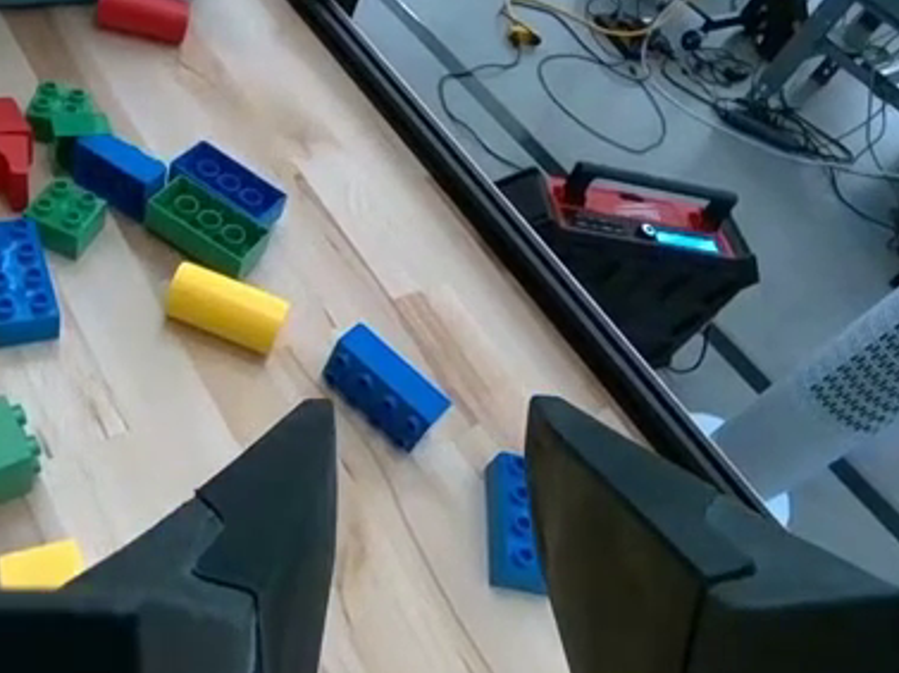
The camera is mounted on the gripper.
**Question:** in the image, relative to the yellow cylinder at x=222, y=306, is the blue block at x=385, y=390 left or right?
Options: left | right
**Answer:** right

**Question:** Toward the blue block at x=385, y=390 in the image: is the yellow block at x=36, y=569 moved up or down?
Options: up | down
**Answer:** up

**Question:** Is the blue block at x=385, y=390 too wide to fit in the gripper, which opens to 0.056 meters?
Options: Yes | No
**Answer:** No

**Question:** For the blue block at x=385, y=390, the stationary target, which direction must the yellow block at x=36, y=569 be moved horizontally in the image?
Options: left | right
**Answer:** right

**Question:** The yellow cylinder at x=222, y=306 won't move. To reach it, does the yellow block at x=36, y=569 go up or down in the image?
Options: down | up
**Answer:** up

